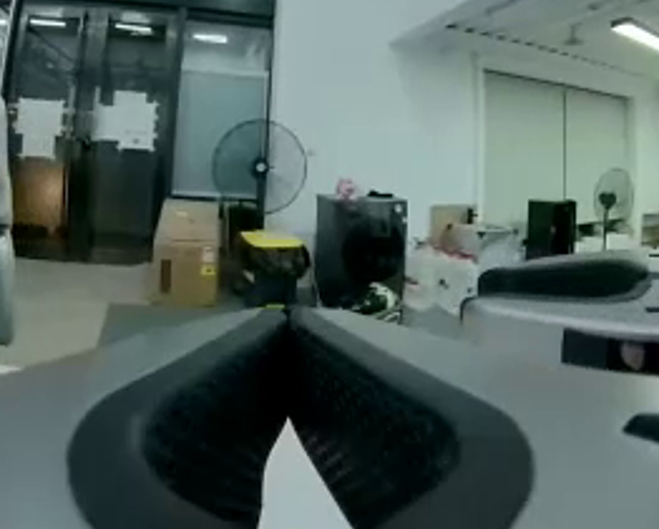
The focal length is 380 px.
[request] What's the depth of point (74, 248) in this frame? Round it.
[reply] 357 cm
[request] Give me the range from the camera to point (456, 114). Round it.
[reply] 441 cm
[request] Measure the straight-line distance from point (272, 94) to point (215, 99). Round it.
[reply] 63 cm
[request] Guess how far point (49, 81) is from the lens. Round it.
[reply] 297 cm
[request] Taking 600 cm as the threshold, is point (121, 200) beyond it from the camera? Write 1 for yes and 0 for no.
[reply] 0
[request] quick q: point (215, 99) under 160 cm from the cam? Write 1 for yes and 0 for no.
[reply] 0
